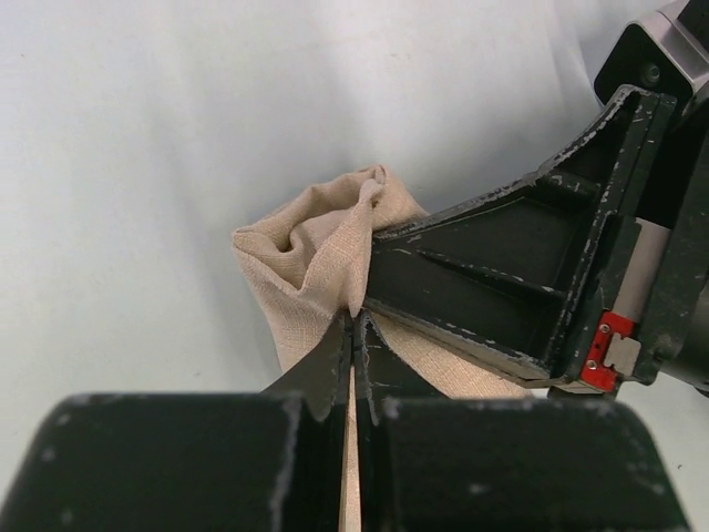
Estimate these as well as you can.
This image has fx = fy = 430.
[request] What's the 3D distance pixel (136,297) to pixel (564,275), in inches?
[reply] approximately 6.7 in
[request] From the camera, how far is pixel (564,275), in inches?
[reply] approximately 5.3 in
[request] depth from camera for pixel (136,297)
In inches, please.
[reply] approximately 7.4 in
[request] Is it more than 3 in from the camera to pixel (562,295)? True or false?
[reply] true
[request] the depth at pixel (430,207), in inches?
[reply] approximately 7.9 in
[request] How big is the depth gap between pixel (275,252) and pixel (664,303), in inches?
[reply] approximately 2.1 in
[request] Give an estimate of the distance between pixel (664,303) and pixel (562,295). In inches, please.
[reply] approximately 1.0 in
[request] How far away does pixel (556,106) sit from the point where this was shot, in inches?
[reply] approximately 8.0 in
